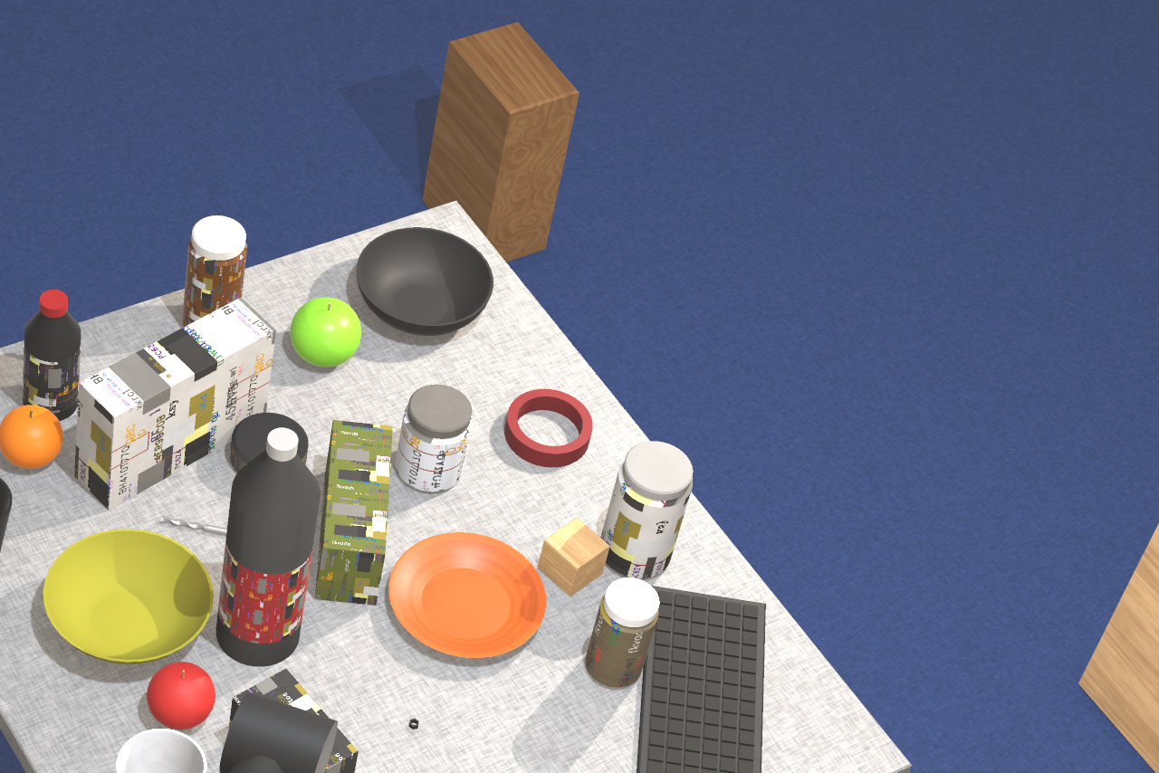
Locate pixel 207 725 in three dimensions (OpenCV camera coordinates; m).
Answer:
(-0.380, 0.346, 2.779)

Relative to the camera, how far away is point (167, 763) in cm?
267.7

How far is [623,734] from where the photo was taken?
285.7cm

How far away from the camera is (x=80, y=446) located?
9.602 ft

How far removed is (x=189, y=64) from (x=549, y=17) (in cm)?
68.3

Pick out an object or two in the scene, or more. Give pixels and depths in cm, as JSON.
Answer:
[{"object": "bottle", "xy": [267, 554], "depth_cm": 270.3}, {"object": "keyboard", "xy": [703, 686], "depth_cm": 289.6}]

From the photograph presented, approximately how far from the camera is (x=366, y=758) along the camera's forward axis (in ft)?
9.131

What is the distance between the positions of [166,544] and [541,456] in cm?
45.3

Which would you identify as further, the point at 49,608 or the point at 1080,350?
the point at 1080,350

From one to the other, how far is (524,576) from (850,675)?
122.5 centimetres

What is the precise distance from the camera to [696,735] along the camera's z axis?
2851mm

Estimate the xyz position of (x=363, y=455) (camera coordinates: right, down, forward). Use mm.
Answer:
(-233, 75, 2941)

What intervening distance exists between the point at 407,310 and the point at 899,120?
1.955 meters

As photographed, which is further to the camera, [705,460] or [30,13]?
[30,13]

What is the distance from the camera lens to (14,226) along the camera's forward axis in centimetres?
441.4

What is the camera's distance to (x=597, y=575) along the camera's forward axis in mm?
2989

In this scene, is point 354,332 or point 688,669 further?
point 354,332

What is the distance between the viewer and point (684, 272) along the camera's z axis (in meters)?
4.600
